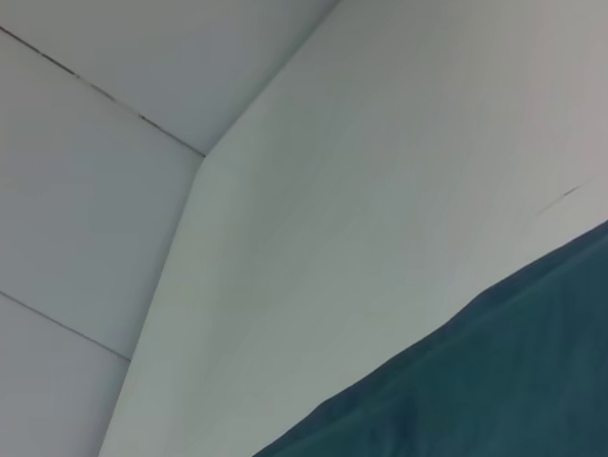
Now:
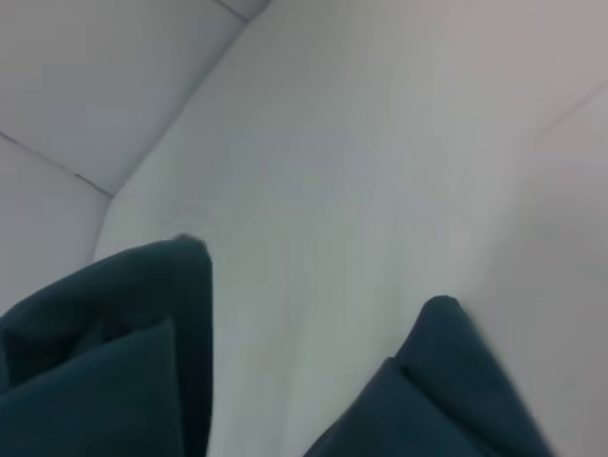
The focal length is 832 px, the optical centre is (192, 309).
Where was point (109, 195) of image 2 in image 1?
[201, 154]
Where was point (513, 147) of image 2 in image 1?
out of view
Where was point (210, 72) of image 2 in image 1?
[311, 33]
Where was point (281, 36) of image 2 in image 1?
[392, 0]
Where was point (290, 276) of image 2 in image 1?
[395, 252]
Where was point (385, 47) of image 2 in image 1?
[509, 20]
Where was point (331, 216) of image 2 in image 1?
[443, 193]
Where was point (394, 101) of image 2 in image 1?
[518, 78]
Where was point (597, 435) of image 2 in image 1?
out of view
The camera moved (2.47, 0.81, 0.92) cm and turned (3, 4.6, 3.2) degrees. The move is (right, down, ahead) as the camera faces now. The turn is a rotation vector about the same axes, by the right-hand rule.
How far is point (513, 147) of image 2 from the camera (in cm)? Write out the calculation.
Same point in image 1: out of view, so can't triangulate
Depth by eye ≈ 43.1 cm
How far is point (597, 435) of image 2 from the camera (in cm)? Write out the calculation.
Same point in image 1: out of view, so can't triangulate
Depth by eye ≈ 30.0 cm
